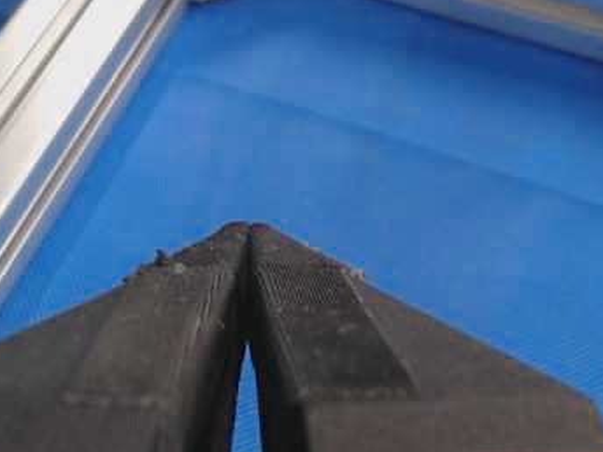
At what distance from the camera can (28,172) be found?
0.834 feet

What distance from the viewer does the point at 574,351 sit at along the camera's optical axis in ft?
0.893

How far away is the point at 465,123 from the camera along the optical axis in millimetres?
318

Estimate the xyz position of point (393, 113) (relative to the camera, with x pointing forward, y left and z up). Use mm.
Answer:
(317, -26, 32)

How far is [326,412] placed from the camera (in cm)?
7.6

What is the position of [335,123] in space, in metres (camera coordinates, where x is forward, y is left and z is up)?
(0.312, -0.010, 0.029)

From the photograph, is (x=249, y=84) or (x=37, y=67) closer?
(x=37, y=67)

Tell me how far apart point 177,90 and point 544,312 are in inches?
4.62

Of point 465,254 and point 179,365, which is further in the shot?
point 465,254

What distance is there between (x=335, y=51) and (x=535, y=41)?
61 millimetres

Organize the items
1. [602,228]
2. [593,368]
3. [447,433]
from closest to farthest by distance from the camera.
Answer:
[447,433] < [593,368] < [602,228]

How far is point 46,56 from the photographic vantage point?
287 mm

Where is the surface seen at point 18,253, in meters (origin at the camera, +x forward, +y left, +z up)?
(0.261, 0.067, -0.006)

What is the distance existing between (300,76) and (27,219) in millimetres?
97

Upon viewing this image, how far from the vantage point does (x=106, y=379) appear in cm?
8.3

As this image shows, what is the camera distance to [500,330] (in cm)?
27.4

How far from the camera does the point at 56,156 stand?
271 millimetres

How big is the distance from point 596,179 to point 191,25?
125 millimetres

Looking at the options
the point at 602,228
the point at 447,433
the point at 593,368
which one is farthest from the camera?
the point at 602,228

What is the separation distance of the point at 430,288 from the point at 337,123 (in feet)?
0.194

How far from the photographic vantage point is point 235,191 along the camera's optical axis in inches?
11.51

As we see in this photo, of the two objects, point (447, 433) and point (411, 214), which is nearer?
point (447, 433)
